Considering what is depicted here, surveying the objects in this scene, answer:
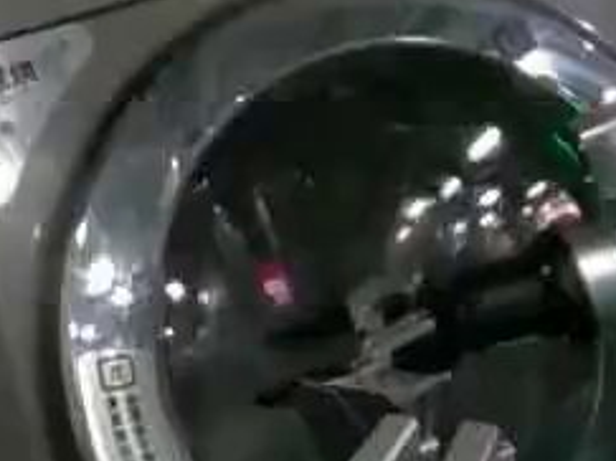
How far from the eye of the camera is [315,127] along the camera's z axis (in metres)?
0.694

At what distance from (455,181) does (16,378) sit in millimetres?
395

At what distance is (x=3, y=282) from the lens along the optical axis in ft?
1.922

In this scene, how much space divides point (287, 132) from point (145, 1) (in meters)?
0.156

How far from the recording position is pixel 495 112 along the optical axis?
0.734m

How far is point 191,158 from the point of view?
0.610 meters

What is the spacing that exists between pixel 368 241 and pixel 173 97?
21.0 cm

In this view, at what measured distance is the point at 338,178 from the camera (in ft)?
2.341

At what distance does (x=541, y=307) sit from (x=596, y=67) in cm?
31.0

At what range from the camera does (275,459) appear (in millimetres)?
650

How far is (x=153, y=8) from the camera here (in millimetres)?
662

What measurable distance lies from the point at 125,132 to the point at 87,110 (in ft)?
0.156

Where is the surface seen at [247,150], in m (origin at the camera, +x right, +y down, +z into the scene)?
(-0.049, -0.062, 0.656)

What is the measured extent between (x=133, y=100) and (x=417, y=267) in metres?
0.274

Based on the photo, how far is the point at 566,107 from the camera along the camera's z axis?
0.731 m

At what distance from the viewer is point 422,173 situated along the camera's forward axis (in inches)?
29.03

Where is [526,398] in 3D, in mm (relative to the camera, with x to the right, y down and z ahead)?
(176, 141, 763)

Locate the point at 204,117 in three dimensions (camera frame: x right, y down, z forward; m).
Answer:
(-0.078, -0.084, 0.622)
